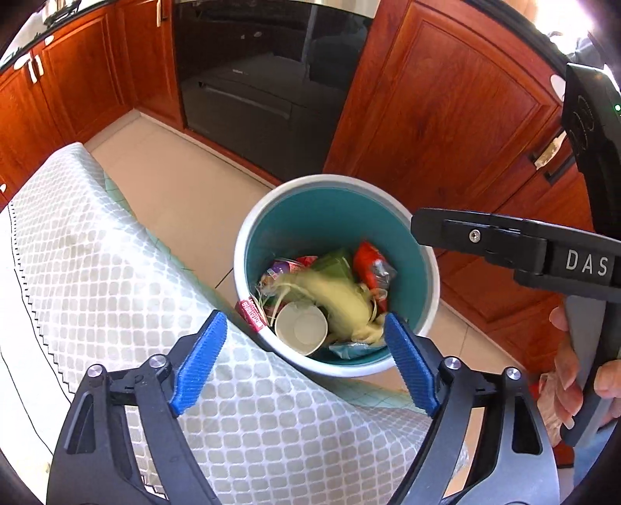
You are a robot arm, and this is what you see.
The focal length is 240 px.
Prompt: Estimate the distance that separates the spot at pixel [216, 248] and the spot at pixel [241, 336]. In cm, please. Round it. Return JSON.
Response: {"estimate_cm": 59}

Prompt: Please compare the spot at pixel [256, 209] and the spot at pixel [495, 322] and say which is nearer to the camera. Return JSON.
Response: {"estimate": "spot at pixel [256, 209]"}

Prompt: Quick check: how far is the spot at pixel [156, 112] from the spot at pixel [256, 209]? In cm, please. Round it. Return JSON.
Response: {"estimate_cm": 100}

Prompt: Ranking the spot at pixel [156, 112] and the spot at pixel [146, 299] by distance from the camera, which comes out farther? Return JSON.
Response: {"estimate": "spot at pixel [156, 112]"}

Prompt: Is the spot at pixel [241, 336] further back in the scene than the spot at pixel [216, 248]? Return JSON.
Response: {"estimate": false}

Prompt: Taking depth into account, what's the distance between the spot at pixel [369, 233] and the spot at pixel [495, 322]? In cm, please. Round it. Return JSON.
Response: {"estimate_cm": 62}

Prompt: Give me the range from the camera to the spot at pixel [369, 233]. In cm, please. Round it. Return JSON.
Response: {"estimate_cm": 35}

